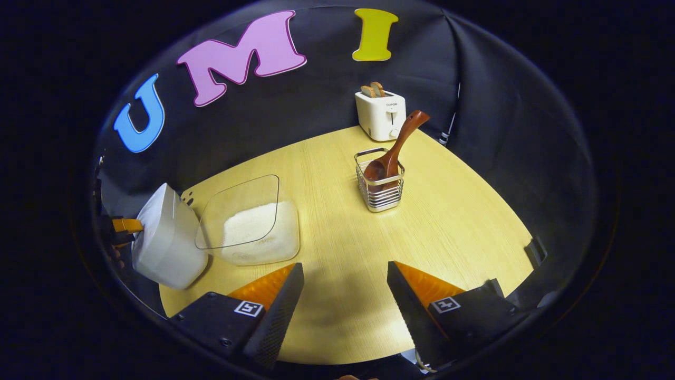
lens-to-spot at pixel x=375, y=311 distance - 194 millimeters
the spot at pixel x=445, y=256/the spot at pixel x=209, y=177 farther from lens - The spot at pixel x=209, y=177
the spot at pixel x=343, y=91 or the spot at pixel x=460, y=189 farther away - The spot at pixel x=343, y=91
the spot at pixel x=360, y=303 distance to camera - 210 millimeters
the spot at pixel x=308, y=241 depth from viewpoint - 313 millimeters
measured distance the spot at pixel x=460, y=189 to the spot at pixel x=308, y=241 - 364 millimeters
